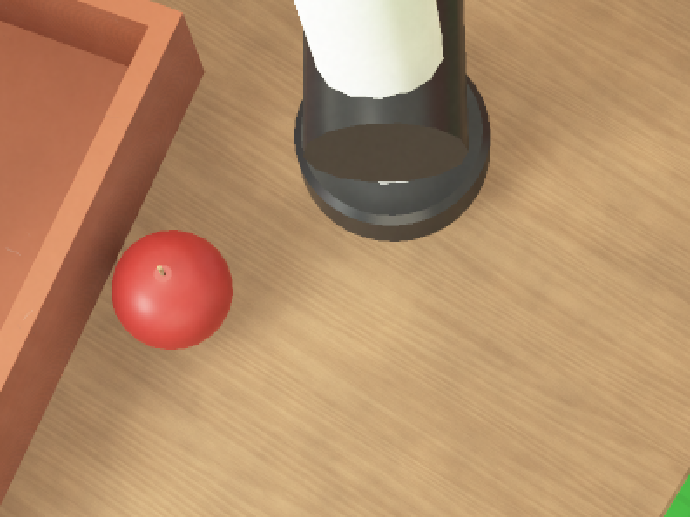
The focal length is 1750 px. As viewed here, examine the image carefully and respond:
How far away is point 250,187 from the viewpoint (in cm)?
94.8

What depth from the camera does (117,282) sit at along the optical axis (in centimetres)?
88.8

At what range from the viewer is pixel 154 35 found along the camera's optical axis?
897 mm

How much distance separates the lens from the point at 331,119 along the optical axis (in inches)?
31.66

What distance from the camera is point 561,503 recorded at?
88.4 centimetres

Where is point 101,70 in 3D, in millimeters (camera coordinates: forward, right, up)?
(972, -132, 103)

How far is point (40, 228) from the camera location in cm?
94.7

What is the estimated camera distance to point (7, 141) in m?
0.963

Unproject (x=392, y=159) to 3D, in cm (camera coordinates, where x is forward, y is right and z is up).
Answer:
(83.8, 2.3, 4.7)

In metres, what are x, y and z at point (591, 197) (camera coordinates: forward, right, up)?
(0.933, 0.132, 0.033)

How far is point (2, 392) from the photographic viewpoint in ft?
2.786

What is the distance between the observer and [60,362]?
2.999ft
